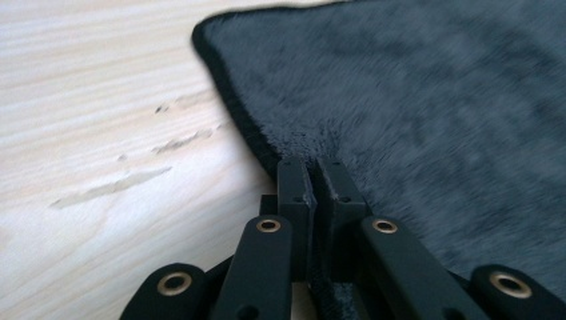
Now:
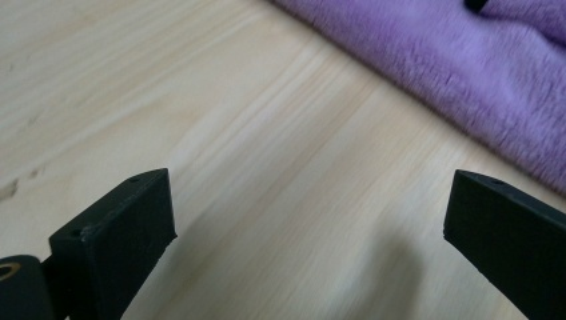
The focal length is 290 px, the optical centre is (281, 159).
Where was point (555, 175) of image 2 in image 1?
out of view
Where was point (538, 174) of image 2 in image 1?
out of view
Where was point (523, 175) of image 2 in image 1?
out of view
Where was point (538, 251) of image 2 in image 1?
on the gripper
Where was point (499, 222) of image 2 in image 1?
on the gripper
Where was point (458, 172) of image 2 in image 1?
on the gripper
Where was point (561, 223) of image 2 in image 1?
on the gripper
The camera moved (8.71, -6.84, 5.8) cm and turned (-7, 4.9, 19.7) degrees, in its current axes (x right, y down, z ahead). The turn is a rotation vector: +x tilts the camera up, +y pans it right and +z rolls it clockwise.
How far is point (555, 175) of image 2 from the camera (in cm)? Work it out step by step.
Same point in image 1: out of view, so can't triangulate
Depth by eye ≈ 11.7 cm
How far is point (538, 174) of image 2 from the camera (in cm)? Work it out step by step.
Same point in image 1: out of view, so can't triangulate
Depth by eye ≈ 12.0 cm
